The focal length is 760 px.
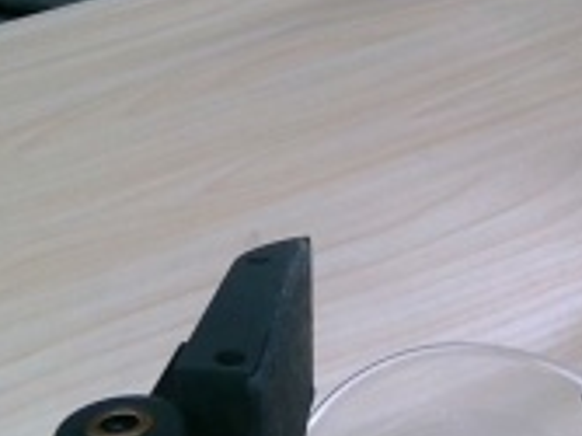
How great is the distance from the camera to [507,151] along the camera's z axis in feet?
1.054

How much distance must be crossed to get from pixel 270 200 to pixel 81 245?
0.079 m

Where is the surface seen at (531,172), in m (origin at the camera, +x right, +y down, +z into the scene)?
(0.102, -0.019, 0.311)

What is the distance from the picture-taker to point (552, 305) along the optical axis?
0.868 ft

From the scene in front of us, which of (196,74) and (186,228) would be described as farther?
(196,74)

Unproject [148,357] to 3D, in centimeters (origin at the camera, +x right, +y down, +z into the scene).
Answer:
(-5.1, 5.1, 28.0)

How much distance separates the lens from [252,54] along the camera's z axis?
399 millimetres

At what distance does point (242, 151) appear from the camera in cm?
34.8

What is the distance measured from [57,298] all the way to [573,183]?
8.33 inches

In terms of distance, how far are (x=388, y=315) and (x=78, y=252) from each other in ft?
0.433

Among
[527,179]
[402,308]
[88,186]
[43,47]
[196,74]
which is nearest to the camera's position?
[402,308]

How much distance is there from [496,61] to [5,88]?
248 mm

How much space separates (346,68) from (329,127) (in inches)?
1.74

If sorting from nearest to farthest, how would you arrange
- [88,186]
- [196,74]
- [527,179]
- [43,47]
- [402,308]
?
[402,308] → [527,179] → [88,186] → [196,74] → [43,47]

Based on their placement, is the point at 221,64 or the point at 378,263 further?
the point at 221,64

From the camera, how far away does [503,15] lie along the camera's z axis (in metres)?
0.391

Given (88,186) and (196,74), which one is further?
(196,74)

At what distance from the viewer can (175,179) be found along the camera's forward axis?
34.3 centimetres

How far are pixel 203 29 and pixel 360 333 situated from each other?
0.219 metres

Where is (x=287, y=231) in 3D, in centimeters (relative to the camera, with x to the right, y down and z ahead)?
(-0.1, 0.6, 31.0)

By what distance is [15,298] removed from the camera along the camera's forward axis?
0.311 m

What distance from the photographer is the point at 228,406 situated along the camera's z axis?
74 mm

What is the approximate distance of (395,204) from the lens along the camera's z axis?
311 mm
